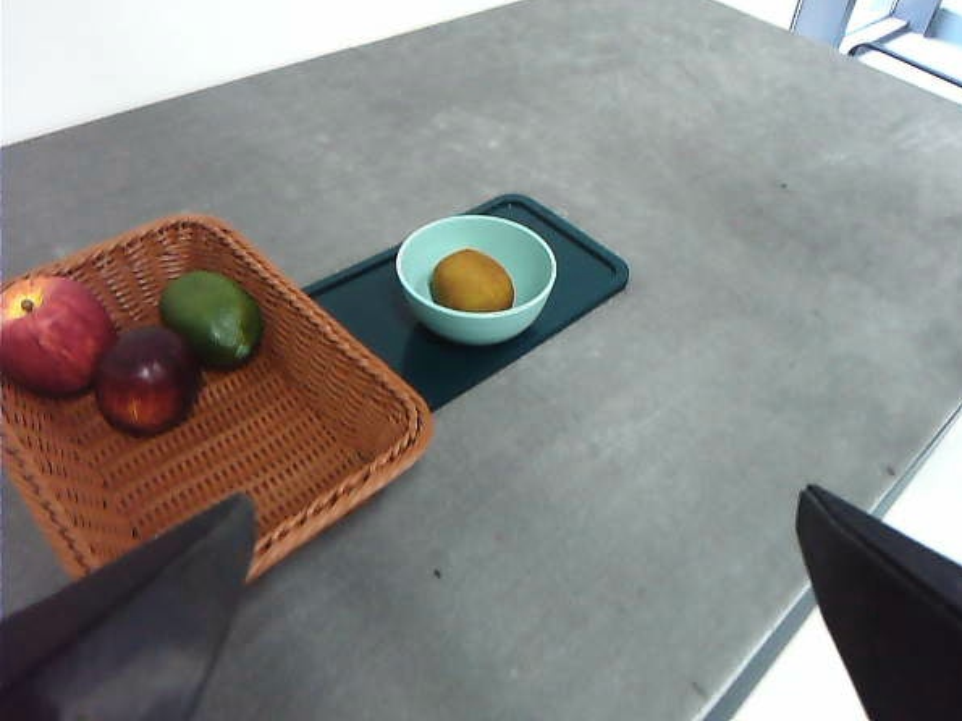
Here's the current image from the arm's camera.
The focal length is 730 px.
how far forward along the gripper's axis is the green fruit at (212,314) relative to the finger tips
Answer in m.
Close to 0.358 metres.
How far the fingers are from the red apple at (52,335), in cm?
That's about 44.1 centimetres.
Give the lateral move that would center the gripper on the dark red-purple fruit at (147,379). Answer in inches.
Something like 9.1 inches to the left.
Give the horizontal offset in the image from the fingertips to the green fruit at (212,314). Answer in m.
Around 0.211 metres to the left.
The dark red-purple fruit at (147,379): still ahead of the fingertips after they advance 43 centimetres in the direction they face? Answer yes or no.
No
